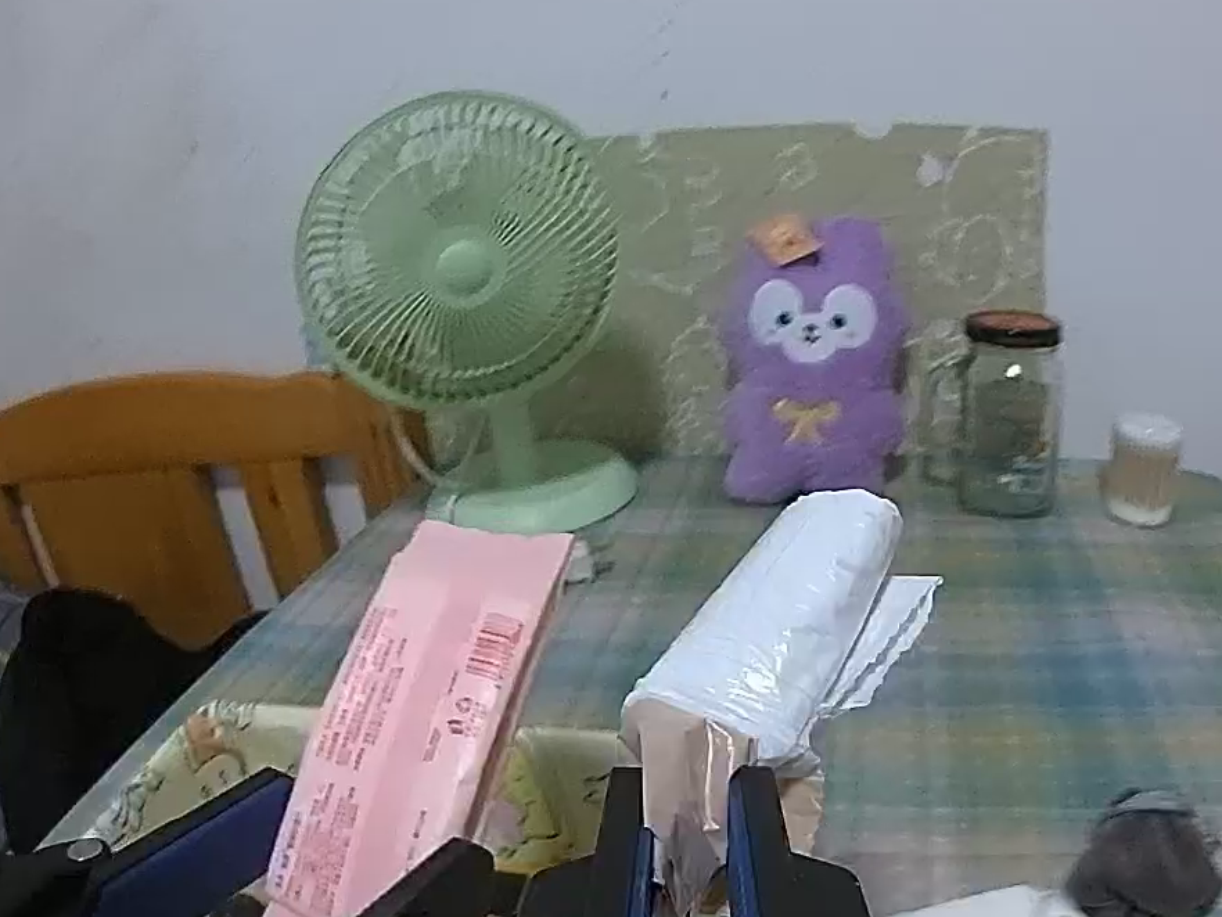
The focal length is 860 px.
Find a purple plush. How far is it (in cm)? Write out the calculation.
Position in the image: (812, 335)
Opposite edges: (730, 363), (899, 355)
Apparent span = sqrt((899 - 730)**2 + (363 - 355)**2) = 169 px
Actual span ~ 12.6 cm
Depth = focal length * actual span / apparent span = 860 * 12.6 / 169 = 64.1 cm
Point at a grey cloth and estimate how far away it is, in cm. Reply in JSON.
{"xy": [1150, 880], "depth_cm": 26.0}
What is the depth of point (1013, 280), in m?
0.621
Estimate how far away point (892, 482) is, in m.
0.662
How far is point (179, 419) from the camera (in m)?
0.808
